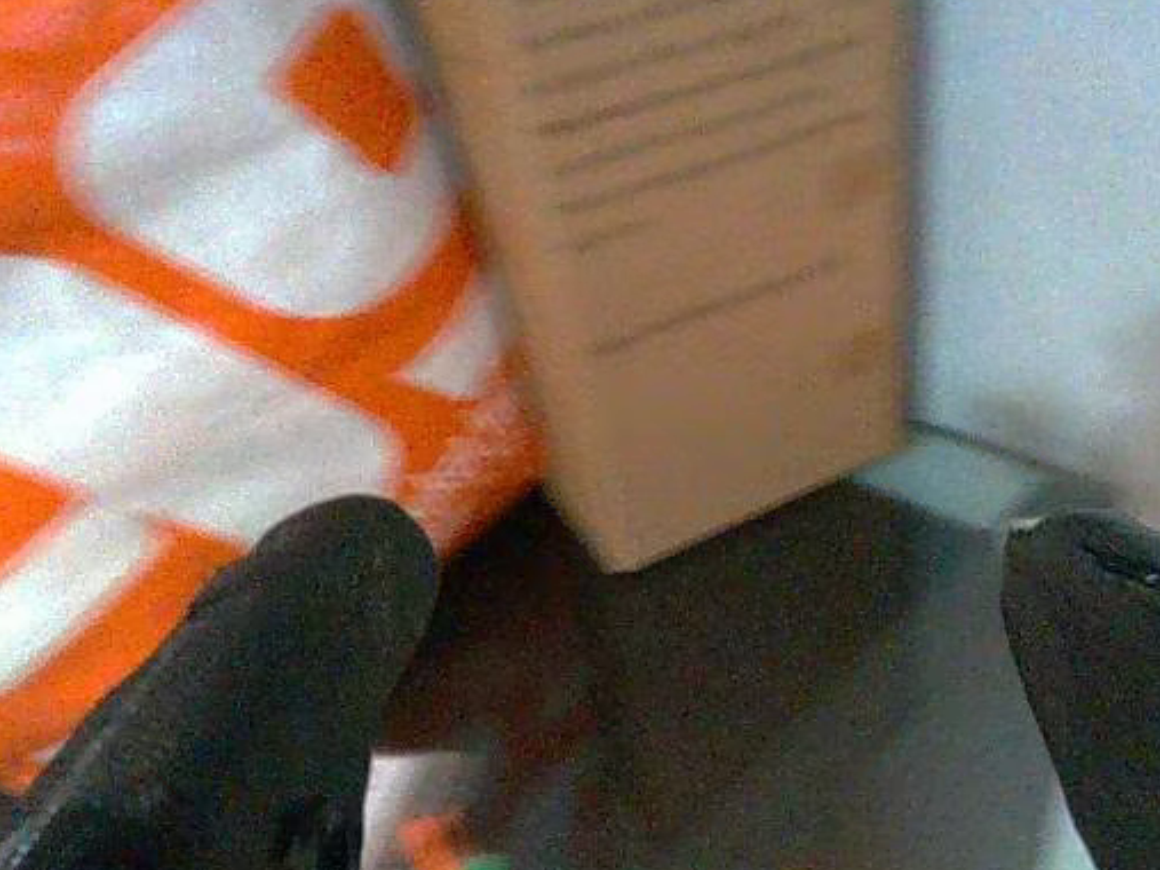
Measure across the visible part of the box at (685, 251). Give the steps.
Real size ≈ 18.4 cm
Endpoints: (495, 251), (904, 251)
Size in the image = 904 - 495 = 409 px
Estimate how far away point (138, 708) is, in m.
0.06
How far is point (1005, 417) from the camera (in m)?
0.50
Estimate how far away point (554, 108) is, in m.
0.32
